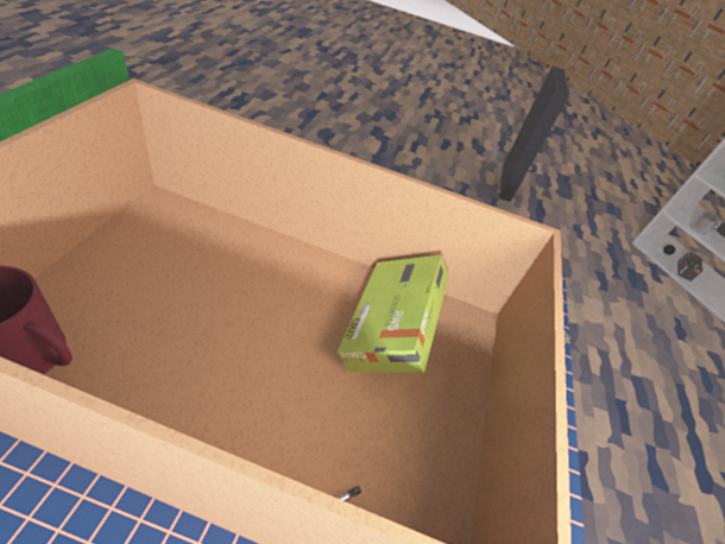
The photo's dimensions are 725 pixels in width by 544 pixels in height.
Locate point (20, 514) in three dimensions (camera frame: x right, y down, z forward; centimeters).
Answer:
(-29.7, 21.2, 37.0)

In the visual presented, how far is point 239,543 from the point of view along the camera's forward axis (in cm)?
38.6

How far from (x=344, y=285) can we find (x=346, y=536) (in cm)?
37.2

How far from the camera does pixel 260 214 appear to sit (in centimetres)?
66.3

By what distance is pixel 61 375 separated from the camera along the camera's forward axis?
45.6 cm

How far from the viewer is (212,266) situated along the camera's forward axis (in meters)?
0.600

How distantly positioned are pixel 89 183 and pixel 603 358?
1.735 meters

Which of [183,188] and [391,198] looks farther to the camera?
[183,188]

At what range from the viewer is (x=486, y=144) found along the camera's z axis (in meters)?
2.690

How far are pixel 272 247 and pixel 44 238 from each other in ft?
0.926

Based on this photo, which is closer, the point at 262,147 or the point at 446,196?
the point at 446,196

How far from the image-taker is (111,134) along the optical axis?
1.865 feet

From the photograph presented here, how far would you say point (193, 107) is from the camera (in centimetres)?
57.3

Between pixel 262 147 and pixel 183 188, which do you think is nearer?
pixel 262 147

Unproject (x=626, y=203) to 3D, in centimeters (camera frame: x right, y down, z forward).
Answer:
(157.5, -40.7, 251.8)

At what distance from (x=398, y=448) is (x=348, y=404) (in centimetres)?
7.4

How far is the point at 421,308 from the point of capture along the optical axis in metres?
0.510
